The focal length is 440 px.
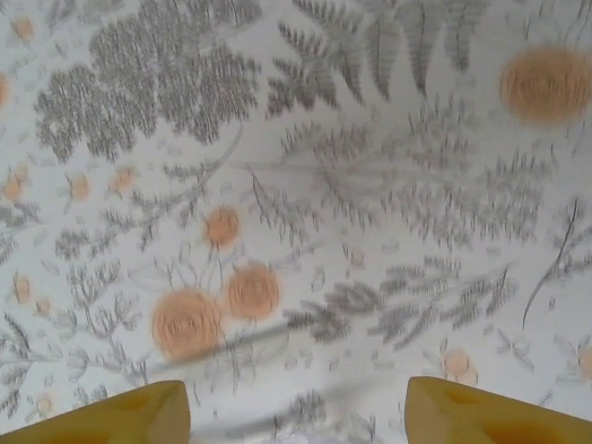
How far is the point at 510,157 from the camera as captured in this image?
21.0 centimetres

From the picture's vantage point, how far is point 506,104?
0.214 meters

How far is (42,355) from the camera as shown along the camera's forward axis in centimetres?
24.8

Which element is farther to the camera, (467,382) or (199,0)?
(199,0)

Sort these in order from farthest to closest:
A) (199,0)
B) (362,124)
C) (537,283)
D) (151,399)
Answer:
(199,0), (362,124), (537,283), (151,399)

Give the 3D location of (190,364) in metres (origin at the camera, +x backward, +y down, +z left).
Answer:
(-0.230, 0.075, 0.056)

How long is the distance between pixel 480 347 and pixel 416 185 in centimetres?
8.2

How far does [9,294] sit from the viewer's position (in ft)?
0.846

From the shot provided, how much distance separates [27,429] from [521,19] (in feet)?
0.827

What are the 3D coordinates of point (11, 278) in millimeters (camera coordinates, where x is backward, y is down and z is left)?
(-259, 34, 170)

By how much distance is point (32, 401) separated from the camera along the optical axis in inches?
9.67

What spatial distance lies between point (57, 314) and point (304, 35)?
0.210 meters

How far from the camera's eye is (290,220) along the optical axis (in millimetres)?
229

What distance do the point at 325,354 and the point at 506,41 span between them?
17.8 cm

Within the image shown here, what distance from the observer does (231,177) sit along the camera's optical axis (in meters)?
0.239

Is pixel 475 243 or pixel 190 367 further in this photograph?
pixel 190 367

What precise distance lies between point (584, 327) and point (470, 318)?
48mm

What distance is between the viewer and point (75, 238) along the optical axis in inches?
9.99

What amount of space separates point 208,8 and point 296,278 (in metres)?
0.164

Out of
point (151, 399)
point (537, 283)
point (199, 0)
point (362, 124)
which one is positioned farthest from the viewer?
point (199, 0)

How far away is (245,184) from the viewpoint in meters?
0.237

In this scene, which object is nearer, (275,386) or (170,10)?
(275,386)

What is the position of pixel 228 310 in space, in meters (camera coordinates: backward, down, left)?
(-0.229, 0.046, 0.035)
